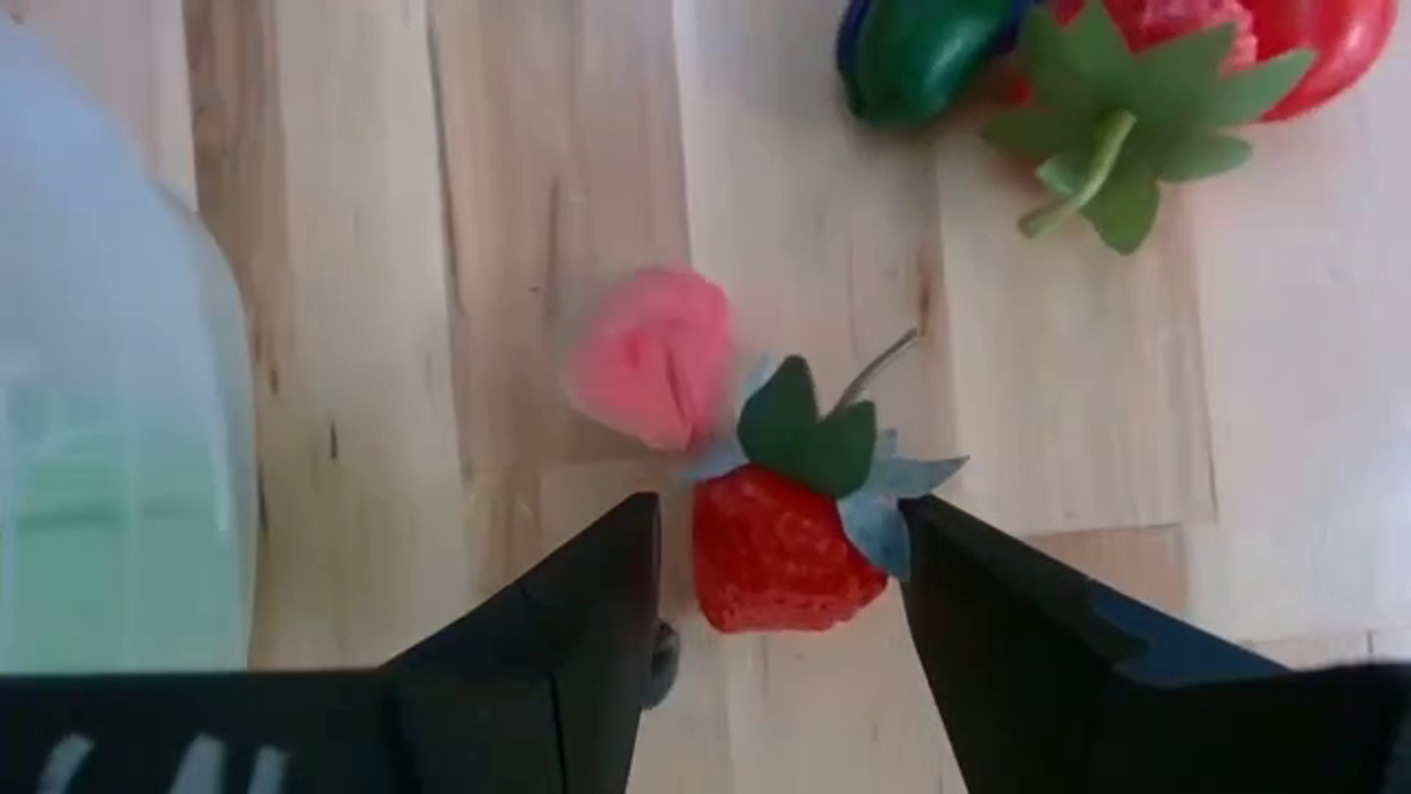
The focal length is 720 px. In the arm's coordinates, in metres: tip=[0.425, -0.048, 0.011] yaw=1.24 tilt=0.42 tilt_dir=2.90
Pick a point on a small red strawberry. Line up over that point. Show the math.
Small red strawberry: pixel (772, 548)
Going straight down, the gripper lands at: (786, 522)
Gap right in the image ~ -0.002 m
Gap up in the image ~ -0.003 m
Image right, in the arm's axes = (cos(yaw), sin(yaw)) = (cos(1.24), sin(1.24)) = (0.325, 0.946)
Image up, in the arm's axes = (-sin(yaw), cos(yaw)) = (-0.946, 0.325)
Move = gap right * image right + gap up * image up = -0.002 * (0.325, 0.946) + (-0.003) * (-0.946, 0.325) = (0.002, -0.003) m
New position = tip + move = (0.425, -0.048) + (0.002, -0.003) = (0.427, -0.051) m
Length of the move = sqrt(0.002**2 + (-0.003)**2) = 0.004 m
Lined up to begin with (within 0.02 m)? 0.004 < 0.02, so yes
